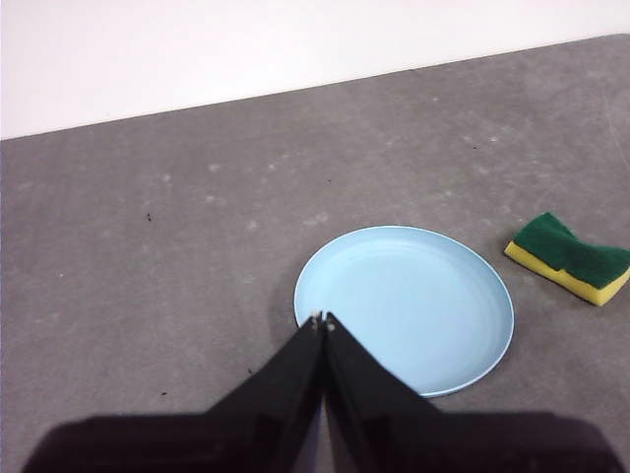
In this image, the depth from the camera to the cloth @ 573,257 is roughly 443 millimetres.
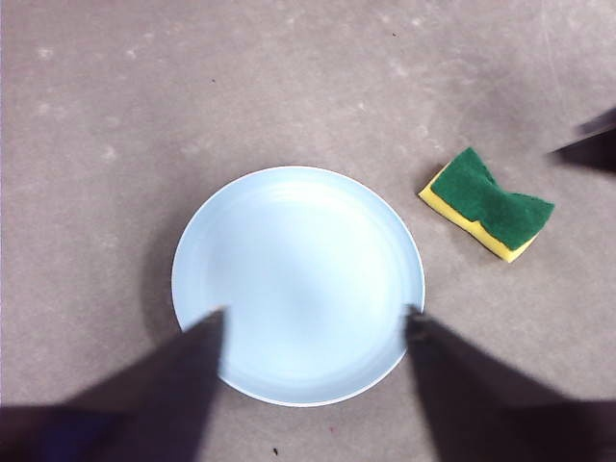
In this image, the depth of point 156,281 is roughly 356 millimetres.
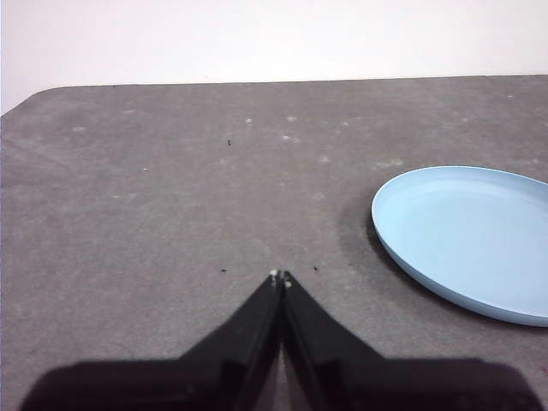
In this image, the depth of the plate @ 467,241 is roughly 333 millimetres.
